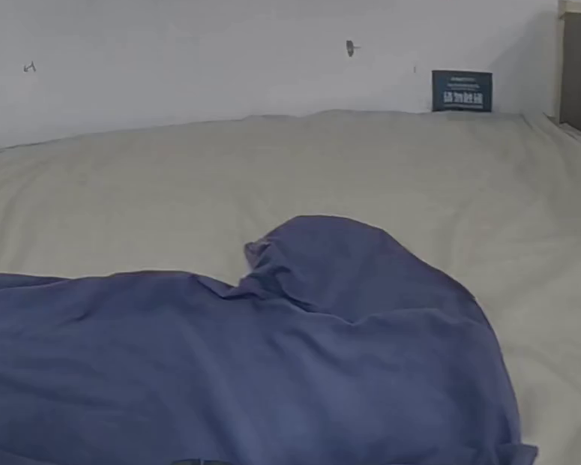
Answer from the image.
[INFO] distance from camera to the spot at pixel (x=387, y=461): 23.7 cm
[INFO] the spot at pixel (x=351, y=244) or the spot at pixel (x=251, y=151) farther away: the spot at pixel (x=251, y=151)
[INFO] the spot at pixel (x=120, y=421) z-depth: 27.9 cm
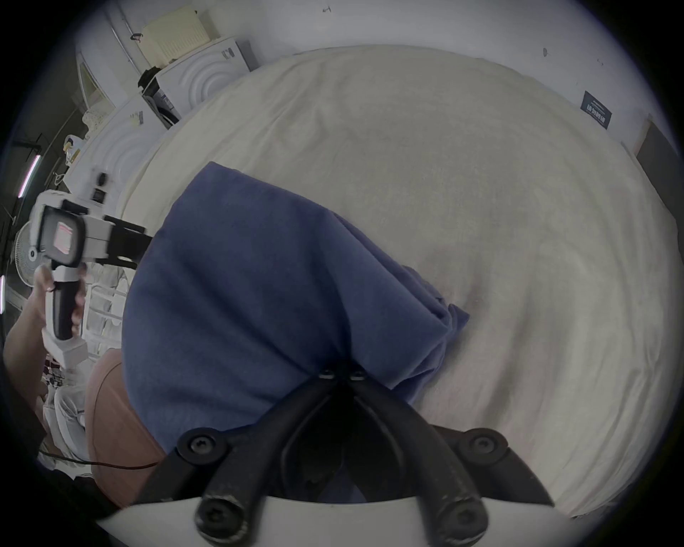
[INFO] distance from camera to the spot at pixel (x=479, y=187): 11.5 cm
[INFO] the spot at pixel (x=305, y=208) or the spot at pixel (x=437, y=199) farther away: the spot at pixel (x=305, y=208)
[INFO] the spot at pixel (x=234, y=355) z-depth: 13.0 cm
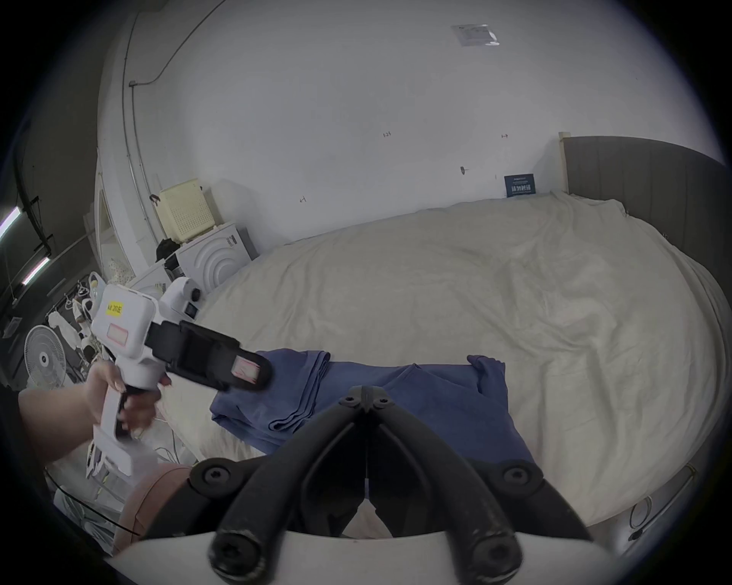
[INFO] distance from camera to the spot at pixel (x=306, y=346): 39.4 cm
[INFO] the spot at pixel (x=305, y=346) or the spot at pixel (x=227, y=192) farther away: the spot at pixel (x=227, y=192)
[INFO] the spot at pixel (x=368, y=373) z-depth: 27.3 cm
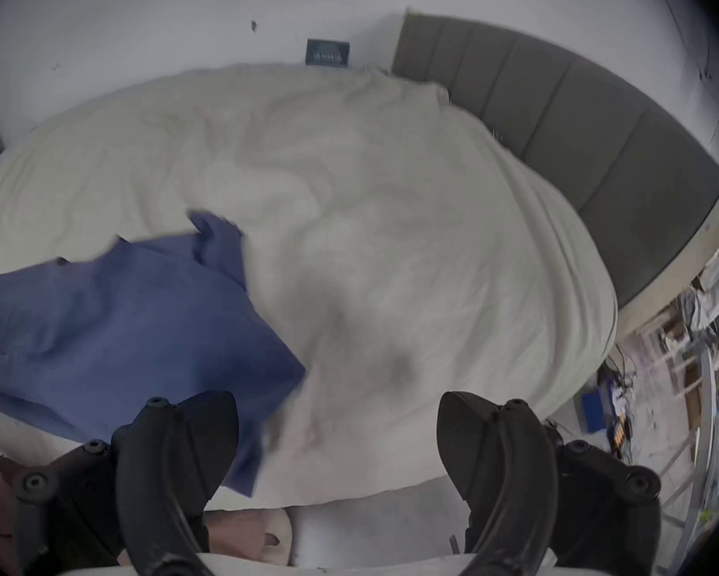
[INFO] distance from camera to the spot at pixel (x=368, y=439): 15.3 cm
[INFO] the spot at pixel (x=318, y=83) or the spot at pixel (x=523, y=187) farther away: the spot at pixel (x=318, y=83)
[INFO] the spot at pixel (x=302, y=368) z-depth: 16.5 cm
